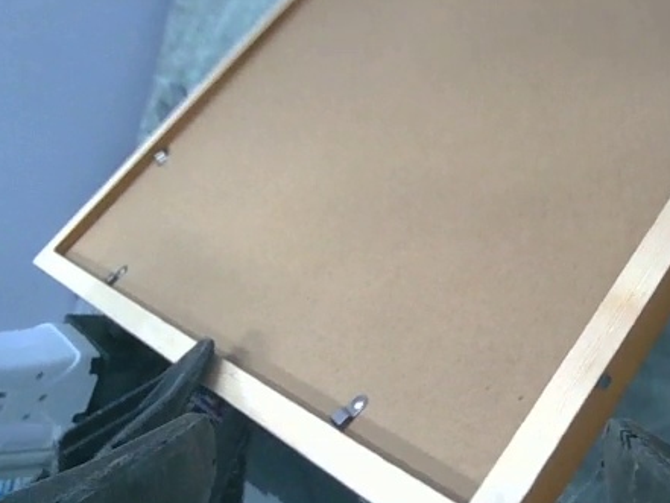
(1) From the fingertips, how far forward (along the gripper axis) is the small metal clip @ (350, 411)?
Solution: 2.6 inches
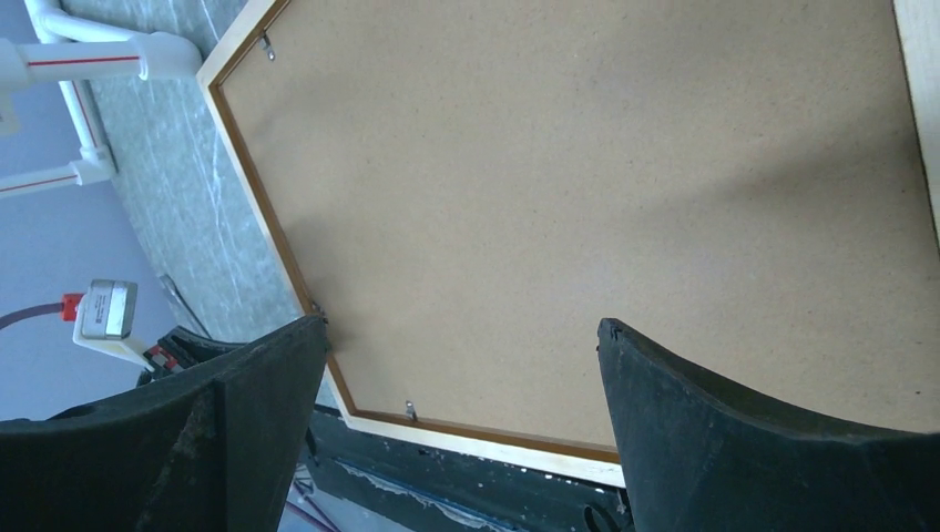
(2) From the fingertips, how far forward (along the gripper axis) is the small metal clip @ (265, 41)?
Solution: 10.4 inches
